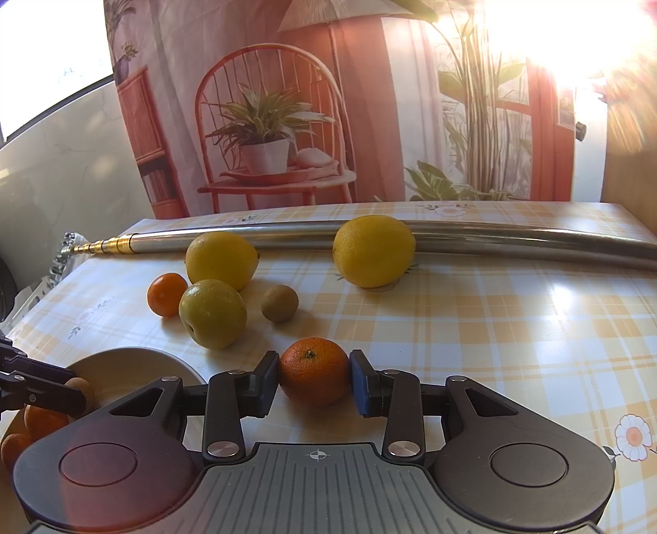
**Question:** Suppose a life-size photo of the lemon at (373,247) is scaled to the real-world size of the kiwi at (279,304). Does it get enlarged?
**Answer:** no

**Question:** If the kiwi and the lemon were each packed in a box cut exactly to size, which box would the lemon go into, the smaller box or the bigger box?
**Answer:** the bigger box

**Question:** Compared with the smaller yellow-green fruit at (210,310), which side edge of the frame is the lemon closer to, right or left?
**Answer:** right

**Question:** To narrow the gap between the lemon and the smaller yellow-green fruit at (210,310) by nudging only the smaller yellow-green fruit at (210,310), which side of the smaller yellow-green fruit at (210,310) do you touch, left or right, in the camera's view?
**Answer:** left

